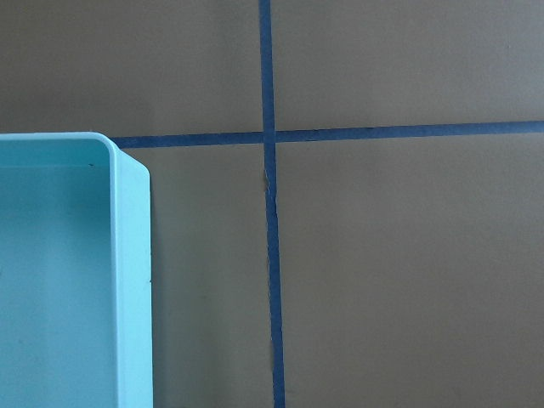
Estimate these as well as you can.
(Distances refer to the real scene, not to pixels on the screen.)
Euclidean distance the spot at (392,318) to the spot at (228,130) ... 22.5 centimetres
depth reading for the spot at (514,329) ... 35.6 centimetres
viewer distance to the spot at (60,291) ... 34.2 centimetres
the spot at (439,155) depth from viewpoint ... 35.4 centimetres
